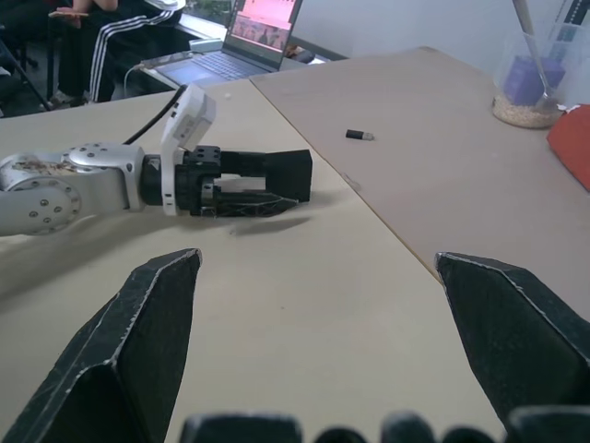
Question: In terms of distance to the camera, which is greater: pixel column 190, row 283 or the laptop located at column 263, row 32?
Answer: the laptop located at column 263, row 32

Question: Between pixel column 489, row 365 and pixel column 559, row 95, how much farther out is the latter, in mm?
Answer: 405 millimeters

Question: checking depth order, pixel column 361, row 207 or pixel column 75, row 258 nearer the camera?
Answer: pixel column 75, row 258

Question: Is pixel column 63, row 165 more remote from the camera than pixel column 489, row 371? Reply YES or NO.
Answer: YES

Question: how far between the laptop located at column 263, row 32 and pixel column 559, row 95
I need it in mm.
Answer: 791 millimeters

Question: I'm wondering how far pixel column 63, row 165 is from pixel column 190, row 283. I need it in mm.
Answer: 250 millimeters

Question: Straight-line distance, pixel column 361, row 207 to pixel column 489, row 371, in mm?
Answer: 287 millimeters

